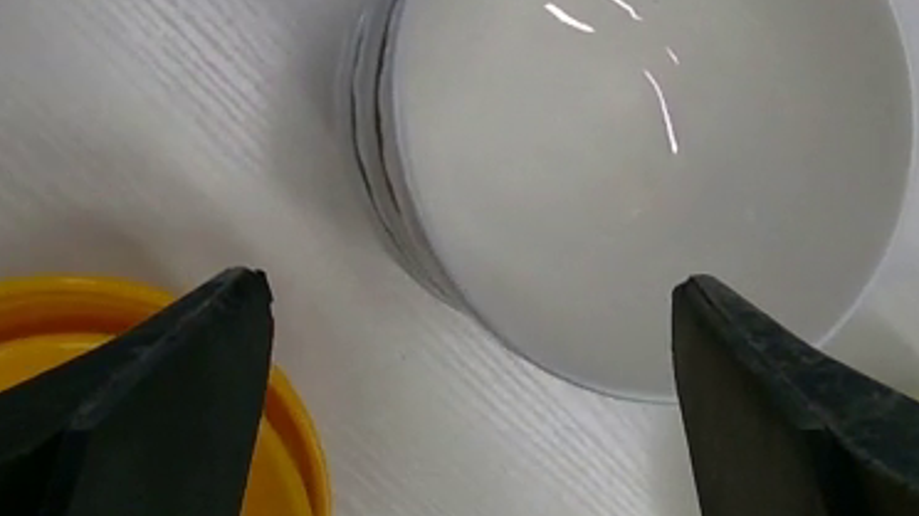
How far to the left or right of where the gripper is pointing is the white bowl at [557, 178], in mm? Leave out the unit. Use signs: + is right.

20

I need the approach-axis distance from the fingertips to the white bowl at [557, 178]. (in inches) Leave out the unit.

4.1

